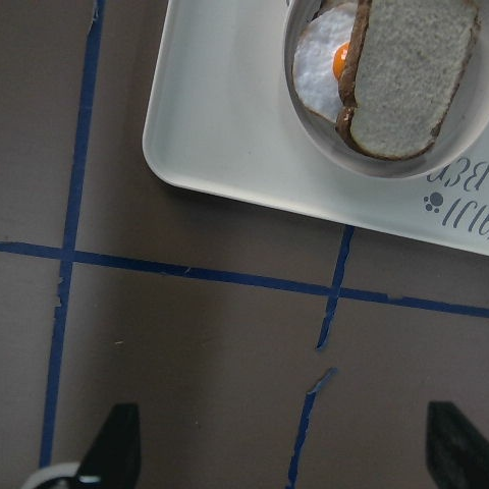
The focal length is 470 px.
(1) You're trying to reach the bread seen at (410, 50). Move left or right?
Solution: It's right for the bread seen at (410, 50).
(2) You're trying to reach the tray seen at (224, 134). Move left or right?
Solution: It's left for the tray.
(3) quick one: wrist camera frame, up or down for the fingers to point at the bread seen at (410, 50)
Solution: Shift up.
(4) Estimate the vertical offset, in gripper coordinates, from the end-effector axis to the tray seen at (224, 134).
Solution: The gripper should go 12.9 cm up.
